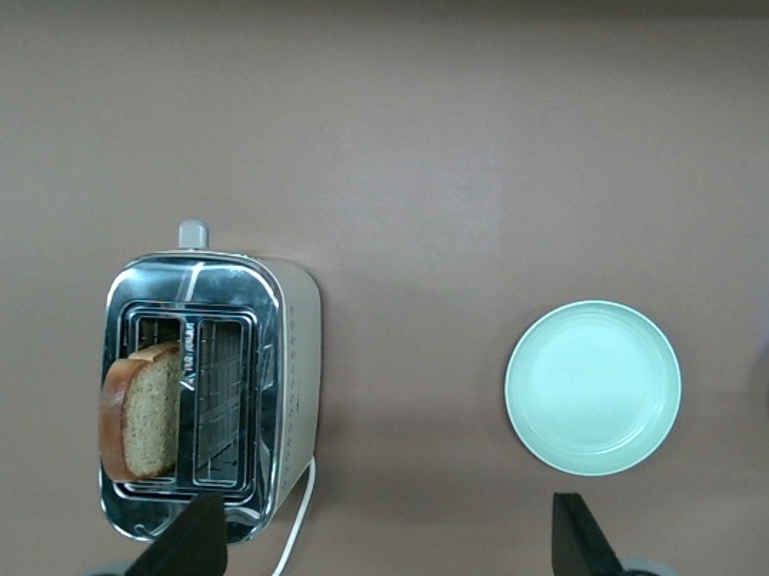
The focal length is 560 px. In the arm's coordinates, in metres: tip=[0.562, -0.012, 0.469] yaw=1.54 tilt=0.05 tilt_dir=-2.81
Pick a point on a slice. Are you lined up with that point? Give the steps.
Slice: at (140, 392)
Where the gripper would land: (425, 330)
Error right in the image ≈ -0.222 m
Error up in the image ≈ -0.024 m
Image right, in the arm's axes = (cos(yaw), sin(yaw)) = (cos(1.54), sin(1.54)) = (0.031, 1.000)
Image up, in the arm's axes = (-sin(yaw), cos(yaw)) = (-1.000, 0.031)
Move = error right · image right + error up · image up = -0.222 · (0.031, 1.000) + (-0.024) · (-1.000, 0.031) = (0.017, -0.223) m
New position = tip + move = (0.562, -0.012) + (0.017, -0.223) = (0.579, -0.235) m
Length of the move = √(0.017² + (-0.223)²) = 0.224 m
Lined up (within 0.02 m)? 0.224 ≥ 0.02, so no
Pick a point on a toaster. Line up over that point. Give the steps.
Toaster: at (242, 313)
Where the gripper would land: (425, 330)
Error right in the image ≈ -0.148 m
Error up in the image ≈ 0.035 m
Image right, in the arm's axes = (cos(yaw), sin(yaw)) = (cos(1.54), sin(1.54)) = (0.031, 1.000)
Image up, in the arm's axes = (-sin(yaw), cos(yaw)) = (-1.000, 0.031)
Move = error right · image right + error up · image up = -0.148 · (0.031, 1.000) + 0.035 · (-1.000, 0.031) = (-0.040, -0.147) m
New position = tip + move = (0.562, -0.012) + (-0.040, -0.147) = (0.522, -0.159) m
Length of the move = √((-0.040)² + (-0.147)²) = 0.152 m
Already lined up (within 0.02 m)? 0.152 ≥ 0.02, so no
